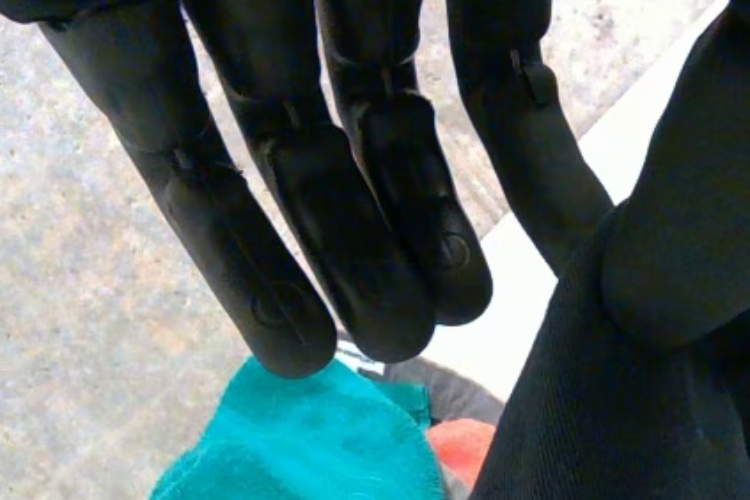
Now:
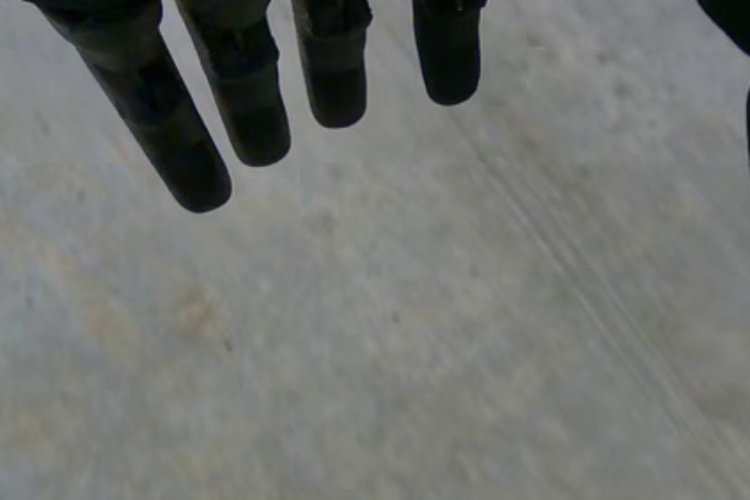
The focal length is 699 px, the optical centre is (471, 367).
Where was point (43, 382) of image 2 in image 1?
out of view
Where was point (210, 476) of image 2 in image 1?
[11, 208]
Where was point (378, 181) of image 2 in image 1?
out of view
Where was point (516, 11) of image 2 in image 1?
out of view
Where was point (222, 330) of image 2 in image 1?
out of view
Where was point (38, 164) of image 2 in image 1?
out of view
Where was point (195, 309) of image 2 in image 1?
out of view
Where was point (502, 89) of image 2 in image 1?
out of view
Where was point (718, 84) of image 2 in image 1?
out of view
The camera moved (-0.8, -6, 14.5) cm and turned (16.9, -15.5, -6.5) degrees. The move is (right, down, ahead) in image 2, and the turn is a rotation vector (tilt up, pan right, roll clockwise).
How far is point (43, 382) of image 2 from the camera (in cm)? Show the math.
Match in image 1: out of view, so can't triangulate
Depth ≈ 49.3 cm
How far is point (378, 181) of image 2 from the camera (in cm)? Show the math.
Match in image 1: out of view, so can't triangulate
Depth ≈ 51.8 cm
